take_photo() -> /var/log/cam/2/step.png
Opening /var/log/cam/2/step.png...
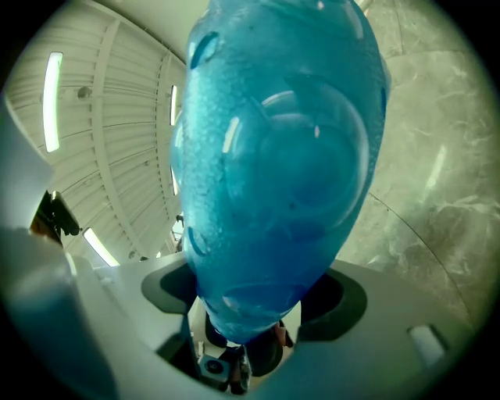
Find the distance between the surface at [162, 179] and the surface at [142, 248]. Around 2.31 m
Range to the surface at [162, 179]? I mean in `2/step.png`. Around 3.49 m
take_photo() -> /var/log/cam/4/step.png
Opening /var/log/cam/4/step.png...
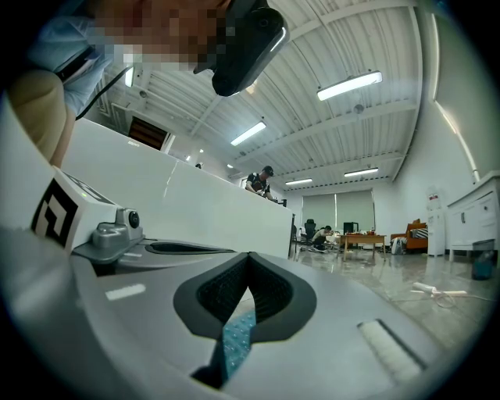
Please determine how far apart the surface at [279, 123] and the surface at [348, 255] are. Around 3.52 m
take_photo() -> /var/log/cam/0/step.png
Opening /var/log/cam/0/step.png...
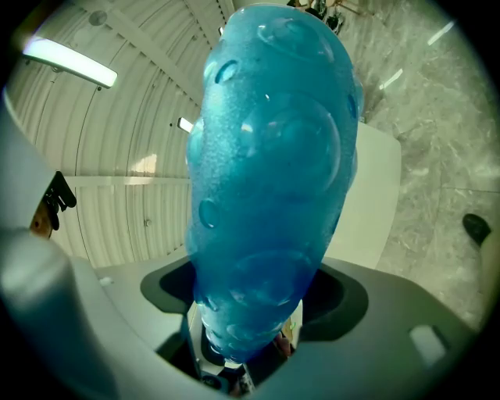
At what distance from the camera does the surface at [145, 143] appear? Around 1.26 m
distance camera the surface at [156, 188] Around 1.57 m
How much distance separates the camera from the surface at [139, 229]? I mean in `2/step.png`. Around 2.63 m
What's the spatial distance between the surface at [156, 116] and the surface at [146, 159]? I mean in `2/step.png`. Around 1.24 m
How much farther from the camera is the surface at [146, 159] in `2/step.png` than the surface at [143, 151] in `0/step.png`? 1.32 m
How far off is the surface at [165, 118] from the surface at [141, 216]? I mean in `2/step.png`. Around 3.00 m
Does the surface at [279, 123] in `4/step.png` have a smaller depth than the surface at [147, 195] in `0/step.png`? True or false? False
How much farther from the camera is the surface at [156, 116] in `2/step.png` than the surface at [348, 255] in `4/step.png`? 0.46 m
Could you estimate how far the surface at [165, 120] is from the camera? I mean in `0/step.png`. Around 1.43 m
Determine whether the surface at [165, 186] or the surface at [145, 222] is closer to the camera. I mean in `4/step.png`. The surface at [145, 222]
